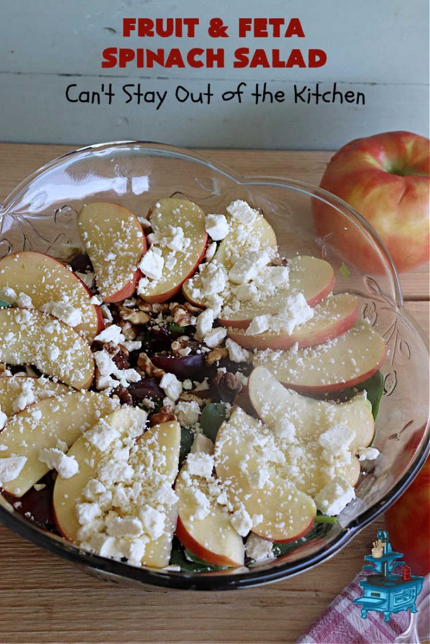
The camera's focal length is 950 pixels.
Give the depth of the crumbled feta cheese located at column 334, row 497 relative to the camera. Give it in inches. 16.7 in
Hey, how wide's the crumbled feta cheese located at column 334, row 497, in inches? 0.7 in
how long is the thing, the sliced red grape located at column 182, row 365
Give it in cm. 2.7 cm
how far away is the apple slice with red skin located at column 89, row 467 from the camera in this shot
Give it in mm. 422 mm
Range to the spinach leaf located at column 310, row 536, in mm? 428 mm
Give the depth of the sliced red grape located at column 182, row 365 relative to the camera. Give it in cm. 47.1 cm
